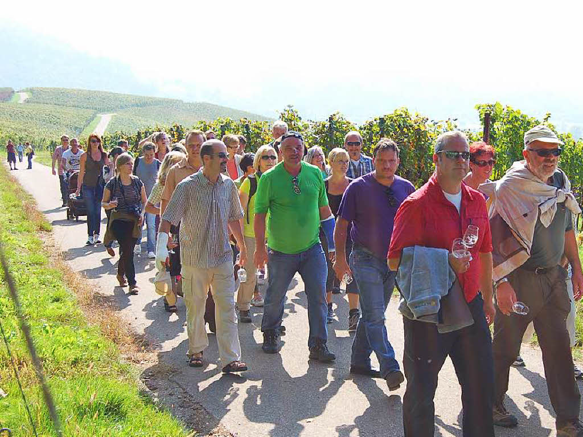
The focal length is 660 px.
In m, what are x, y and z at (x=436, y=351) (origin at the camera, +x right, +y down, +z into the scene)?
(0.83, 0.76, 3.76)

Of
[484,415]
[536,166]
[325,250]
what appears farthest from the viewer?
[325,250]

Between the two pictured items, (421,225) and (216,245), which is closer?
(421,225)

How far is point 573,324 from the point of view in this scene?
496 cm

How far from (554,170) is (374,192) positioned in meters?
1.49

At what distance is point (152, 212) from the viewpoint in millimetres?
7965

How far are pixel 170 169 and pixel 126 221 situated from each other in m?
2.27

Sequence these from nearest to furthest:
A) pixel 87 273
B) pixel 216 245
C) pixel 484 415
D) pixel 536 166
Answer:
pixel 484 415 → pixel 536 166 → pixel 216 245 → pixel 87 273

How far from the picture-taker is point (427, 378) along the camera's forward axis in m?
3.77

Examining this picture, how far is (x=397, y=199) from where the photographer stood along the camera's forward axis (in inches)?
221

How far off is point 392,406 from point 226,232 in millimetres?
2129

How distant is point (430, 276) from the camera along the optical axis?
355cm

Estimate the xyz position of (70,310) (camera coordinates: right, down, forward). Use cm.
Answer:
(-243, 102, 724)

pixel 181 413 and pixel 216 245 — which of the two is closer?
pixel 181 413

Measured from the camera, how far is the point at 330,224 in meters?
7.22

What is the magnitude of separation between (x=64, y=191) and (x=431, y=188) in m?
16.2

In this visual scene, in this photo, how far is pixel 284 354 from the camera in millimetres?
6473

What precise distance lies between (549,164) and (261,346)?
135 inches

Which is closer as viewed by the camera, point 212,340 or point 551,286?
point 551,286

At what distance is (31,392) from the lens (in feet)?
15.8

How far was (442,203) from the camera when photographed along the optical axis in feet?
12.3

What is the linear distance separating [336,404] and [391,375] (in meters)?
0.49

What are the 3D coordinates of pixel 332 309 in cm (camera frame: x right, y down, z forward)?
(49, 110, 791)
